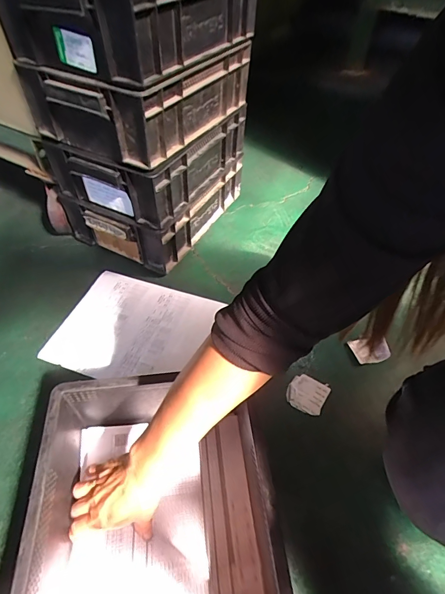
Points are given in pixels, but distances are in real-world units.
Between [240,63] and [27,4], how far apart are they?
37.2 cm

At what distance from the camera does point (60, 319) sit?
2.177 feet

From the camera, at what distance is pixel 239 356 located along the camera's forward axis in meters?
0.306

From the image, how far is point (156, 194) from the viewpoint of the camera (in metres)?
0.593

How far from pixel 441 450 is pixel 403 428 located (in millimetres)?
28

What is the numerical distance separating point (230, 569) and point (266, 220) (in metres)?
0.675

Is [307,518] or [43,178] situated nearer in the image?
[307,518]

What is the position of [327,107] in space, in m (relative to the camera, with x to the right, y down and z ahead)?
(0.468, -0.838, 1.608)

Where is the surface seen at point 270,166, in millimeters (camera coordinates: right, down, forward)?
(139, -376, 1042)

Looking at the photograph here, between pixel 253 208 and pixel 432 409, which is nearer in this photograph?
pixel 432 409

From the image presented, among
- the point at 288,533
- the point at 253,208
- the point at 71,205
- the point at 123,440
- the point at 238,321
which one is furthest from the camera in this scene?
the point at 253,208

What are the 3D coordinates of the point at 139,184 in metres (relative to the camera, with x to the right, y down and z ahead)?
(-0.134, -0.181, 0.586)

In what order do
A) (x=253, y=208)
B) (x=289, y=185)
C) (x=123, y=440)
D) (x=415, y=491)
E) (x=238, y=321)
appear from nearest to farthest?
(x=415, y=491) < (x=238, y=321) < (x=123, y=440) < (x=253, y=208) < (x=289, y=185)

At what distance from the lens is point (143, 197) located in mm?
617

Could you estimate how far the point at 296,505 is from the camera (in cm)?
47.8

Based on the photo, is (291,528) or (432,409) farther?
(291,528)

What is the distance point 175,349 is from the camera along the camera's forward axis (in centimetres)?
61.5

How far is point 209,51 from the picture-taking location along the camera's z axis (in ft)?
1.915

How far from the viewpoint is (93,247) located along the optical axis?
77.9cm

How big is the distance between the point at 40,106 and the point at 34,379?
427mm

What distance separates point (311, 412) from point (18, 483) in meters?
0.422

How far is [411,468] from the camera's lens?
0.224 m

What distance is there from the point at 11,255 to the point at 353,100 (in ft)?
5.171
